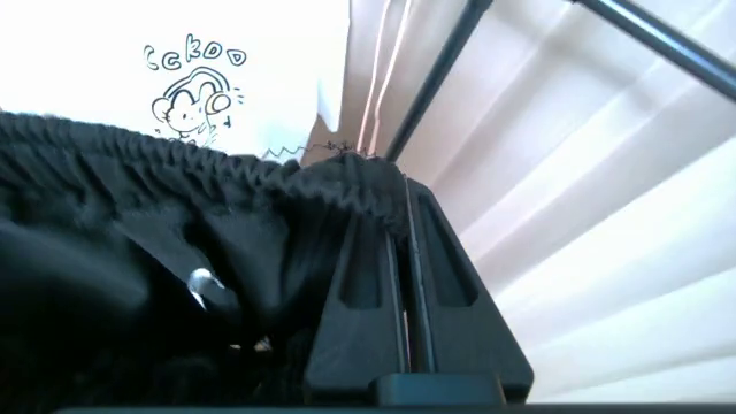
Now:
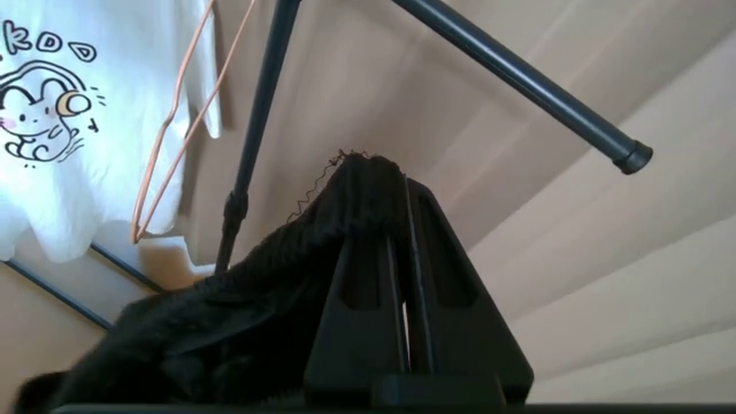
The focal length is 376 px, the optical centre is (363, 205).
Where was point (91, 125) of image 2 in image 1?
[226, 122]
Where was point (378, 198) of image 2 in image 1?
on the gripper
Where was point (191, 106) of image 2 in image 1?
[318, 103]
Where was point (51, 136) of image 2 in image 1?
[199, 131]
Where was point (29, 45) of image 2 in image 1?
[198, 54]
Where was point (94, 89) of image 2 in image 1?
[237, 89]
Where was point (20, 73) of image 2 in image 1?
[189, 77]
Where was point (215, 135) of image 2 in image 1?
[333, 129]
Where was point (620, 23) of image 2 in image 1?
out of view
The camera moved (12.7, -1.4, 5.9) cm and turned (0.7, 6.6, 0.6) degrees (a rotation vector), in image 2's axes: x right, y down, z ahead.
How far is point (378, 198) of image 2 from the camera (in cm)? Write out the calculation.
Match in image 1: it moves with the camera, so can't triangulate
Depth by eye ≈ 10.2 cm
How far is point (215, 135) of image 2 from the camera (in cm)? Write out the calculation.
Match in image 1: (333, 129)
Lens distortion: small
With the camera's turn undone = (333, 129) rotated by (-0.7, -6.6, -0.6) degrees = (288, 133)
Disparity in x = 288 - 215 = 73 px
Pixels from centre = 288 - 363 = -75 px
Depth = (focal length × move right - pixels from centre × move ahead) / disparity = (376 × 12.7 - (-75) × 5.9) / 73 = (4775.2 - (-442.5)) / 73 = 5217.7 / 73 = 71.5 cm
